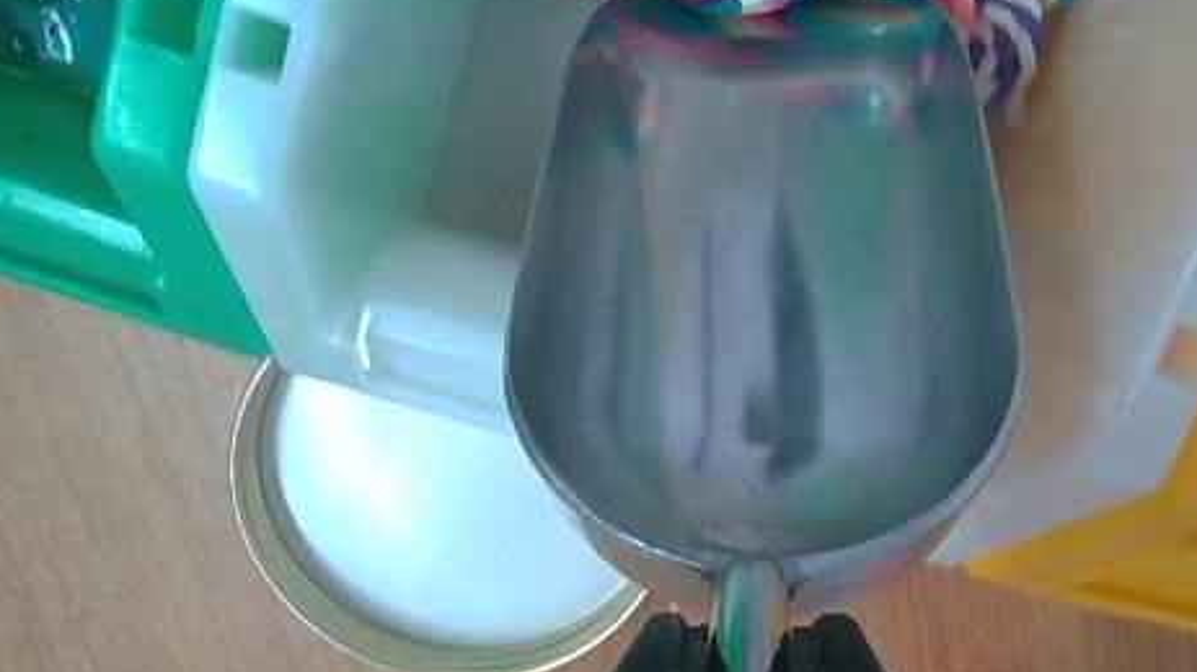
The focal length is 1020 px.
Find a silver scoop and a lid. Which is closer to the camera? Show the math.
Silver scoop: at (761, 337), depth ≈ 11.0 cm
Lid: at (407, 525), depth ≈ 20.6 cm
Comparison: 11.0 < 20.6
Answer: silver scoop
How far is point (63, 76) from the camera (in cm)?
17.0
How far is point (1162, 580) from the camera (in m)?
0.155
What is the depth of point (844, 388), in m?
0.107
